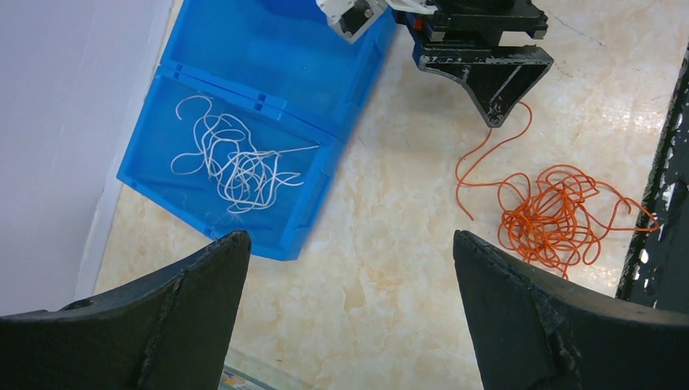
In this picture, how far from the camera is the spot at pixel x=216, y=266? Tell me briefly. 11.4 cm or so.
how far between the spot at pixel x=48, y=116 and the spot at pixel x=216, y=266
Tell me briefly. About 59.4 cm, straight-line.
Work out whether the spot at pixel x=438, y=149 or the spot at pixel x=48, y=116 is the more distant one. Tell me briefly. the spot at pixel x=48, y=116
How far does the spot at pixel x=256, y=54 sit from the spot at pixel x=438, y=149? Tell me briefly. Somewhere around 30.5 cm.
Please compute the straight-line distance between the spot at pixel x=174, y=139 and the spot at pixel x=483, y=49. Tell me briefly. roughly 40.3 cm
